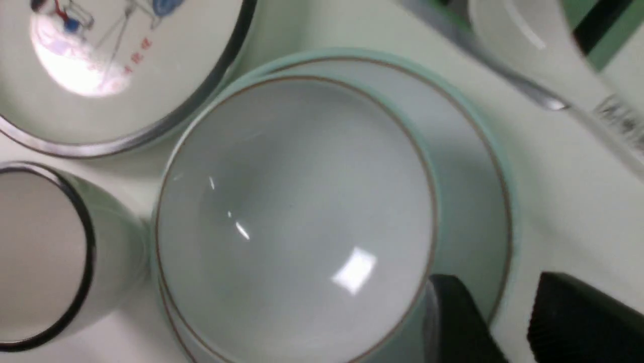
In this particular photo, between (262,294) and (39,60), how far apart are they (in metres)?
0.198

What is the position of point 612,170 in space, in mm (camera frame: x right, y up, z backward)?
(136, 10, -223)

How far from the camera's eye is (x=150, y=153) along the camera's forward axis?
10.37 inches

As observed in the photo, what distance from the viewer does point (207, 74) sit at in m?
0.249

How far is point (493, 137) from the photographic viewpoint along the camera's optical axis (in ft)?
0.747

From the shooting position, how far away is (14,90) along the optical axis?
0.898 feet

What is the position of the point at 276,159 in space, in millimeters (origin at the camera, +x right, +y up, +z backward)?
(-28, 16, -232)

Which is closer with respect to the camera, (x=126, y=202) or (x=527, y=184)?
(x=527, y=184)

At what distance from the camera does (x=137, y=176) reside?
26.5 centimetres

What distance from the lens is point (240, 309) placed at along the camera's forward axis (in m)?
0.226

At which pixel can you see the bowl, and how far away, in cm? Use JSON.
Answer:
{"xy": [297, 212], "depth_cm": 23.6}

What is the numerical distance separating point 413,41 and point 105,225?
6.87 inches

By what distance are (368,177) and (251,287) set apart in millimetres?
81

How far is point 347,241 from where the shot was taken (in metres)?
0.231

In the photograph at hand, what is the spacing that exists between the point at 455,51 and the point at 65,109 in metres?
0.225

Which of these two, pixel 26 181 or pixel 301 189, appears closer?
pixel 26 181

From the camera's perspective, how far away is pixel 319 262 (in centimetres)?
23.3

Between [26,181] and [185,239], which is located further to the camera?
[185,239]

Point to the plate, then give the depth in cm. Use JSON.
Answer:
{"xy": [473, 166], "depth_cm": 22.3}
